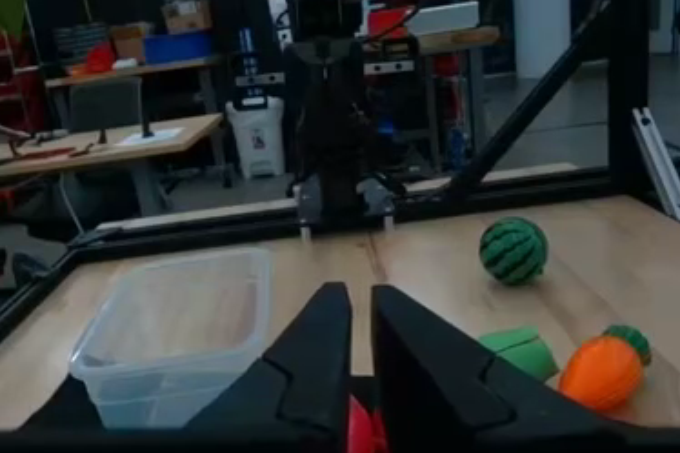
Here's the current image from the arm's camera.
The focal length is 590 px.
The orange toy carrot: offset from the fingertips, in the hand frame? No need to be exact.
right 7 inches, then down 7 inches, then forward 8 inches
